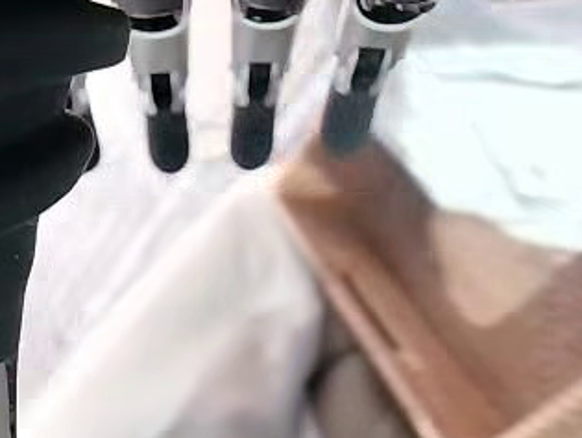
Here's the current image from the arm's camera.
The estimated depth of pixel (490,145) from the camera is four hundred twenty-four millimetres.
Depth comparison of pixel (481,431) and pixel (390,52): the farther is pixel (481,431).
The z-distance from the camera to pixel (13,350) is sixty-three millimetres.
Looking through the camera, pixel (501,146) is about four hundred twenty-two millimetres away.
